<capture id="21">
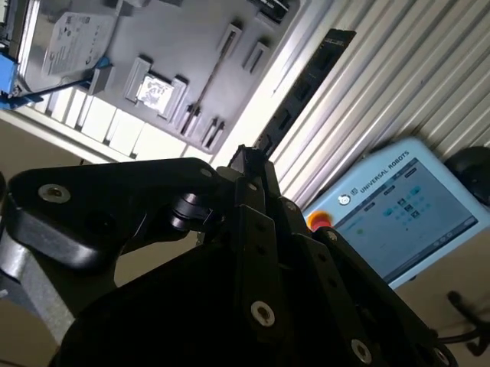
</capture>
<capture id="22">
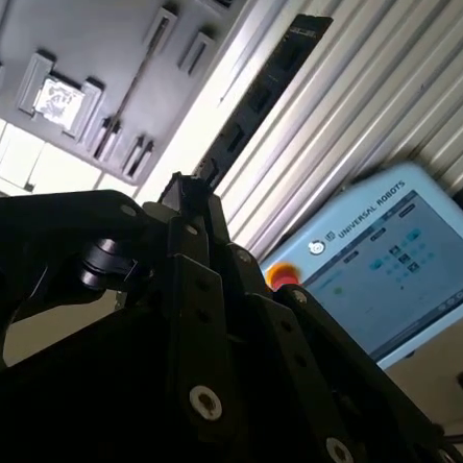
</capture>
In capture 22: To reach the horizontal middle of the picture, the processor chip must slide right.
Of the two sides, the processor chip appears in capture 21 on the left.
